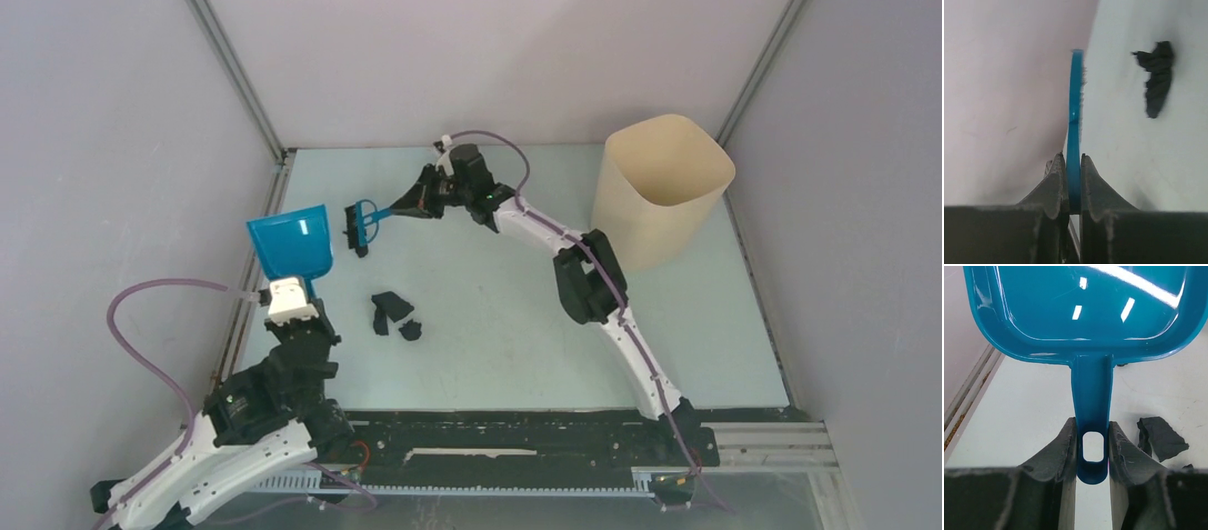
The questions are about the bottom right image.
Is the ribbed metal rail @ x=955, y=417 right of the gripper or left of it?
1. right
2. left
2
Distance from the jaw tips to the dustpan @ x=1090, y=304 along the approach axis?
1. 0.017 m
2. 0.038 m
2
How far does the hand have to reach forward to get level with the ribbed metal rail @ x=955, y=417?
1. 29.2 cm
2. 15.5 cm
2
